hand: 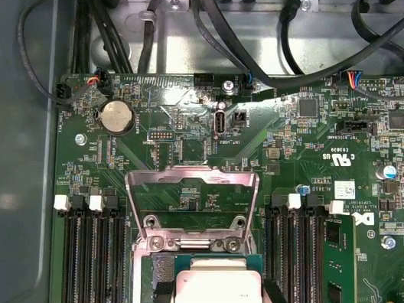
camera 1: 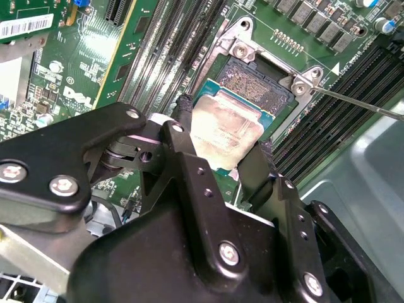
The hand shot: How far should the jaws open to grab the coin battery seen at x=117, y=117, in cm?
2.0 centimeters.

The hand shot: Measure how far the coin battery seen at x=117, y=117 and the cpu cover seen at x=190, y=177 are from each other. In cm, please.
6.0 centimeters.

